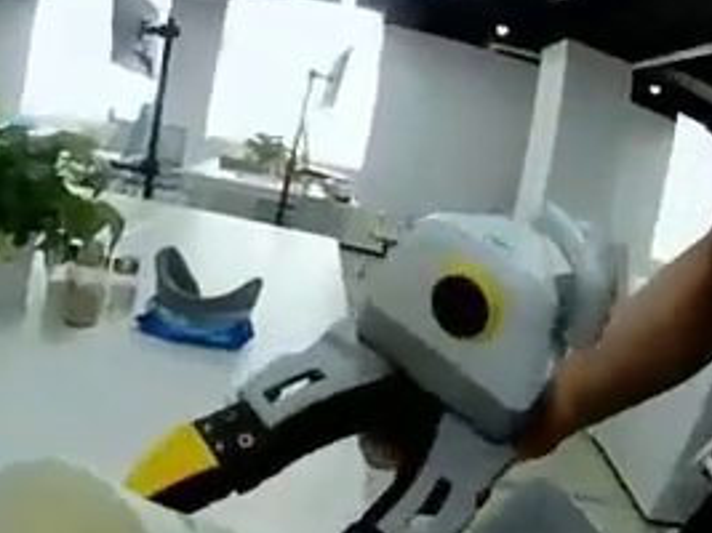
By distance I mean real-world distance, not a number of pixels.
- distance between the spot at (489,49) and the spot at (81,382): 586.8 cm.
- far object the spot at (81,382) vs the spot at (449,267): The spot at (81,382).
- the spot at (617,441) camera depth: 267.6 cm.
- the spot at (633,179) distance from lens: 512.6 cm.
- distant one of the spot at (489,49), the spot at (313,347): The spot at (489,49).
- the spot at (150,425) depth from viewpoint: 57.0 cm.
- 3D distance between the spot at (313,347) and the spot at (617,441): 296.6 cm.
- distance between the spot at (150,425) and the spot at (633,179): 558.4 cm.
